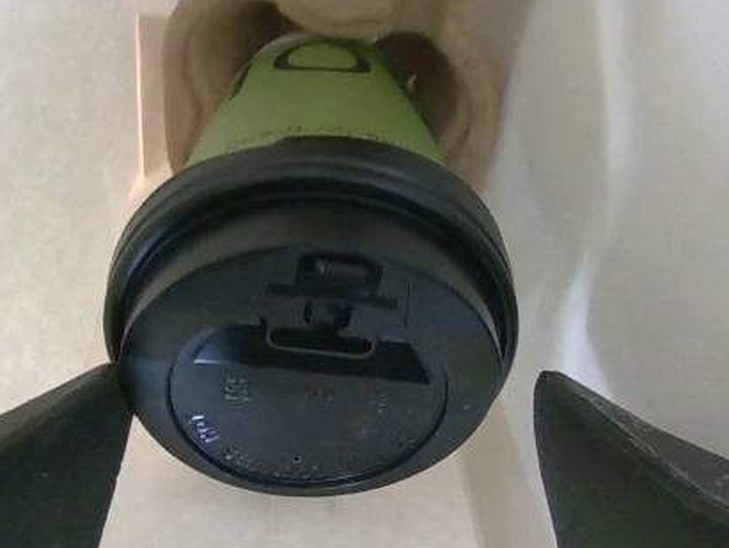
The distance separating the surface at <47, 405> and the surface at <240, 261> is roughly 40 mm.
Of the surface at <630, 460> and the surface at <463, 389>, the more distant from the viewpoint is the surface at <463, 389>.
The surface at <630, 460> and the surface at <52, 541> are 90 mm apart.
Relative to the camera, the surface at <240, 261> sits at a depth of 120 mm.
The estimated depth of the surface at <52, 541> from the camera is 109 mm.
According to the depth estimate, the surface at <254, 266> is 121 mm from the camera.
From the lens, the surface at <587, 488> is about 114 mm away.
